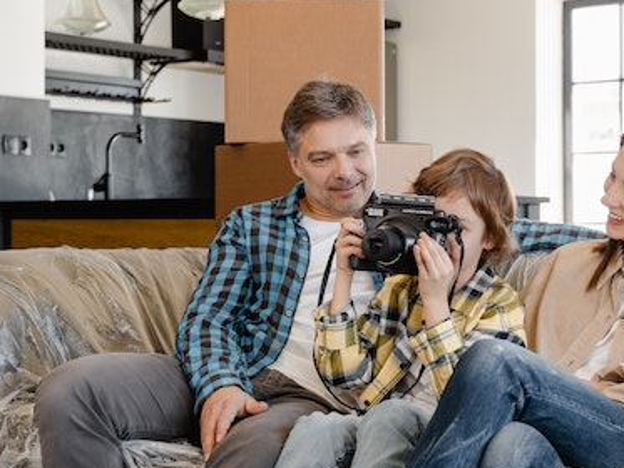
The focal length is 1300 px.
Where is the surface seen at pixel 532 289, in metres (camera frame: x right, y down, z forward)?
(0.37, 0.09, 2.14)

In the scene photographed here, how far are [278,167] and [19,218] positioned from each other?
228 centimetres

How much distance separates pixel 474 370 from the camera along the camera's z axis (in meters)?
1.67

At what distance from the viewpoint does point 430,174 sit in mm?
2029

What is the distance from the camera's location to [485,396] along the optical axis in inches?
65.9

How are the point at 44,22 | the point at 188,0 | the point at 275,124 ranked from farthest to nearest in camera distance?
the point at 44,22 > the point at 188,0 > the point at 275,124

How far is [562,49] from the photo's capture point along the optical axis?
6564 mm

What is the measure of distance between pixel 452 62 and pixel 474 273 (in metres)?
4.74

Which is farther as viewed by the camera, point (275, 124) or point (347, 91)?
point (275, 124)

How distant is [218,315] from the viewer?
221cm

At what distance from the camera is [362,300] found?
2.16 metres

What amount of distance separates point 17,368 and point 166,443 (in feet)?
1.33

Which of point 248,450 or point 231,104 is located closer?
point 248,450

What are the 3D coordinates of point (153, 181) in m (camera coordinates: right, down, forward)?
(-0.76, -0.25, 6.21)

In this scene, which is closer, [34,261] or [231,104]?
[34,261]

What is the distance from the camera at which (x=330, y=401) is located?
7.00ft

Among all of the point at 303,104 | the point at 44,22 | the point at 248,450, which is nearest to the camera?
the point at 248,450

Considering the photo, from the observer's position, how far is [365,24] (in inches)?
118

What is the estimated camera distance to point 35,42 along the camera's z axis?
212 inches

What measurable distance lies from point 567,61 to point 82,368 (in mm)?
4934

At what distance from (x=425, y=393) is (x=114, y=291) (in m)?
0.77

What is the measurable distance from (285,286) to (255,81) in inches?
35.3

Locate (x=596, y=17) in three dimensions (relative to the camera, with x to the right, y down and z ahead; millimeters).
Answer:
(1429, -1089, 6467)
